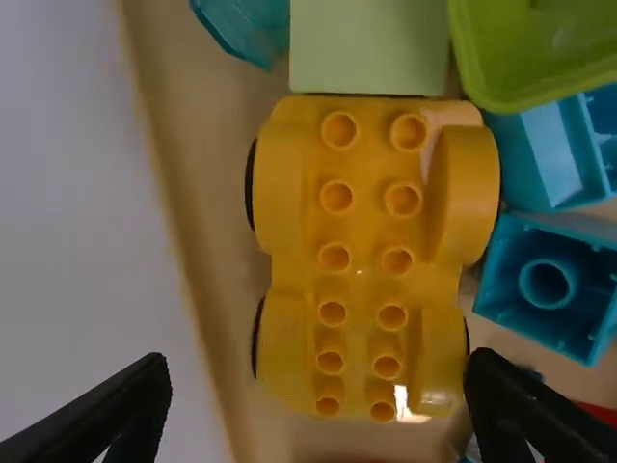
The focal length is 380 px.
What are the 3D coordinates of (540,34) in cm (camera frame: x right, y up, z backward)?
(4.0, 3.6, -6.6)

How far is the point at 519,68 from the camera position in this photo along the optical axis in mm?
68

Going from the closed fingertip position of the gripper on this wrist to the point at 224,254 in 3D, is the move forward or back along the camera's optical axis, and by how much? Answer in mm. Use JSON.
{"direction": "forward", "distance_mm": 40}

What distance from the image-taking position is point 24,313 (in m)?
0.154

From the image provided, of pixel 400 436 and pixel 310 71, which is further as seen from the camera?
pixel 400 436

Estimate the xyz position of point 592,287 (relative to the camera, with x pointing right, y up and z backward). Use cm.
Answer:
(7.0, -1.3, -9.4)

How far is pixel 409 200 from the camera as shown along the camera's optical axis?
88mm

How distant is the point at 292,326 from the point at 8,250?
0.411 feet

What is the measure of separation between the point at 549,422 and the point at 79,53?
15.6cm

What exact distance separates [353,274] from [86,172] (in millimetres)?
103

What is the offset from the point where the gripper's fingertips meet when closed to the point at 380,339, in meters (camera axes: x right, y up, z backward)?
(0.017, 0.007, -0.006)

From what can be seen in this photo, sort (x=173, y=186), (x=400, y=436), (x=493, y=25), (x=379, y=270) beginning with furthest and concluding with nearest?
1. (x=400, y=436)
2. (x=173, y=186)
3. (x=379, y=270)
4. (x=493, y=25)

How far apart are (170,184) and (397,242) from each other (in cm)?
8.1

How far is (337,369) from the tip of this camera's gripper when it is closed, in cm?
0.8

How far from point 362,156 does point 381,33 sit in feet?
0.083

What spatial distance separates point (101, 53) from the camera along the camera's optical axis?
4.63 inches

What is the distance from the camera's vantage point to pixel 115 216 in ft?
0.445

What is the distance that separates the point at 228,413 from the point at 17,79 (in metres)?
0.145

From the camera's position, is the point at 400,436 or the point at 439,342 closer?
the point at 439,342

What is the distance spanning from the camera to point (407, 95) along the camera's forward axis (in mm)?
82

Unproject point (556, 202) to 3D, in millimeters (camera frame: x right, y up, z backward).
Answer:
(61, 8, -94)

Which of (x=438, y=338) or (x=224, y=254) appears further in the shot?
(x=224, y=254)

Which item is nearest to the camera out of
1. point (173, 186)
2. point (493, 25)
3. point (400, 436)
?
point (493, 25)

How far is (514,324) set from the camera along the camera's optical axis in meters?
0.105

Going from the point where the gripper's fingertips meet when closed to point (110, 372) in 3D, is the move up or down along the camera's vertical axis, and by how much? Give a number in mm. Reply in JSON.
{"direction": "down", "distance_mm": 24}

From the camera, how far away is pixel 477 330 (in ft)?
0.436

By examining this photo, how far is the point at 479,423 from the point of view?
87 millimetres
